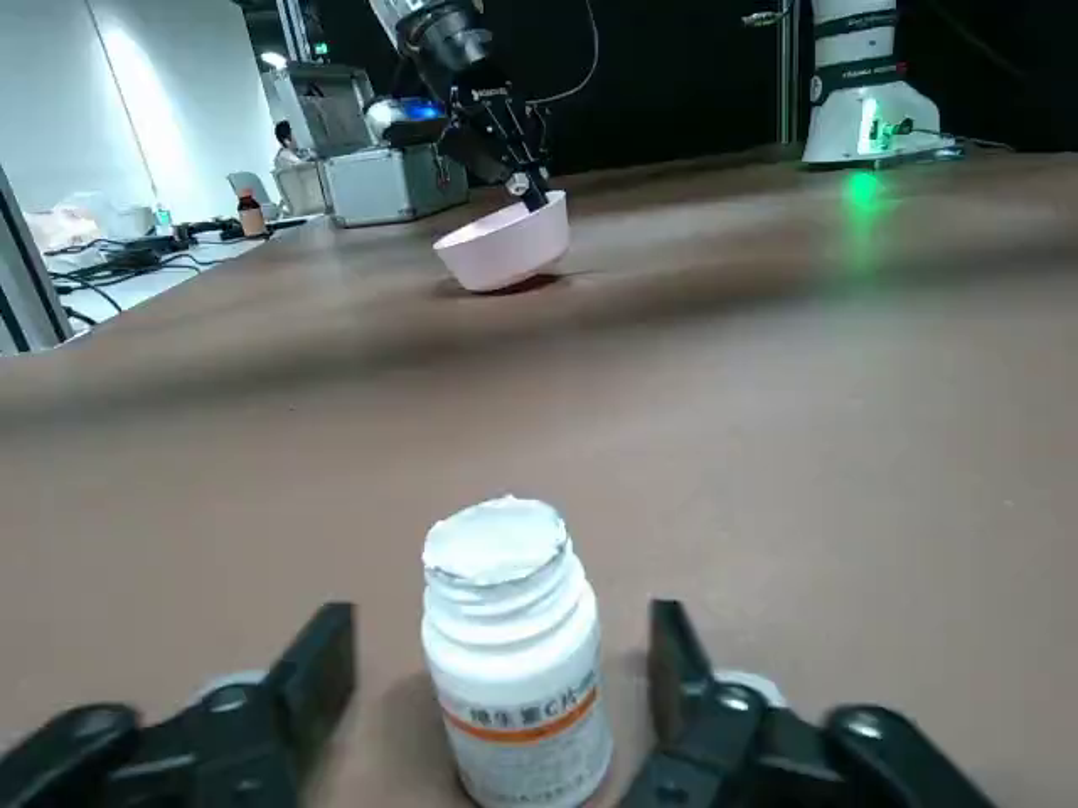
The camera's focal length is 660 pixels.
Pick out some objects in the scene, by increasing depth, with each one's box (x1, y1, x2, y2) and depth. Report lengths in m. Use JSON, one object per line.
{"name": "white plastic bottle", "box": [423, 497, 613, 808], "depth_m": 0.115}
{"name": "brown bottle", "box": [237, 189, 266, 237], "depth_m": 1.320}

